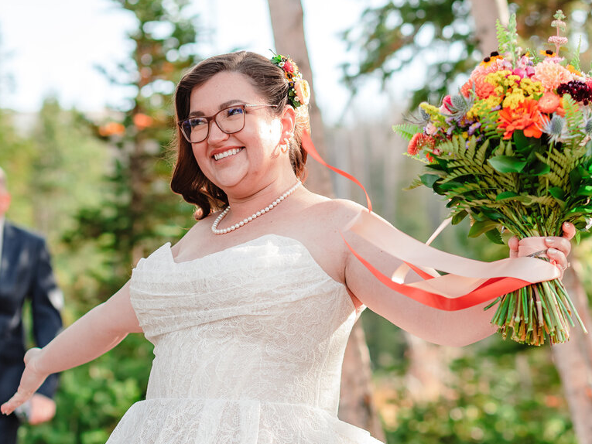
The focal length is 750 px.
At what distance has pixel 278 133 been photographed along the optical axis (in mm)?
2118

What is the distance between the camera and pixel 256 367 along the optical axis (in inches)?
76.1

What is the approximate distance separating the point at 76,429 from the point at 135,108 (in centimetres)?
404

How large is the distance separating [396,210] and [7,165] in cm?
1956

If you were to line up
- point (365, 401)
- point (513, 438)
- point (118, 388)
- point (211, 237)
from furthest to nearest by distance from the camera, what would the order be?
1. point (513, 438)
2. point (118, 388)
3. point (365, 401)
4. point (211, 237)

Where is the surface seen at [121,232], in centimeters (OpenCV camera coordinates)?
(-198, 12, 864)

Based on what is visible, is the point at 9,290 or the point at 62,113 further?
the point at 62,113

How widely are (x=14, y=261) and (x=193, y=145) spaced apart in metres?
2.41

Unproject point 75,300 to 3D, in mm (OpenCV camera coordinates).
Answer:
(-3180, 1132, 10968)

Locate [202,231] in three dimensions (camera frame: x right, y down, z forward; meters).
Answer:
(-0.28, 0.03, 2.29)

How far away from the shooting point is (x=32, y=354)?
8.20 ft

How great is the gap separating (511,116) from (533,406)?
26.1ft

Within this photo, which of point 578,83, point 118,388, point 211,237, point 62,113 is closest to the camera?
point 578,83

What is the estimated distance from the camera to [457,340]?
5.65ft

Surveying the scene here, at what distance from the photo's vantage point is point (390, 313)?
5.89 feet

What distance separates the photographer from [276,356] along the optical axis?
193 cm

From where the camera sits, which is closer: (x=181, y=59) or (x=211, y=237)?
(x=211, y=237)

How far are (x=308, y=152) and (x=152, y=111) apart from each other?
22.4 feet

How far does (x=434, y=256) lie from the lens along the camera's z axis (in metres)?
1.79

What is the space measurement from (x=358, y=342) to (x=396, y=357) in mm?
23985

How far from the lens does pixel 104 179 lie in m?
8.39

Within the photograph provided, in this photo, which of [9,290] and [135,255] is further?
[135,255]

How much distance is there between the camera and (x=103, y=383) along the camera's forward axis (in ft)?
20.9
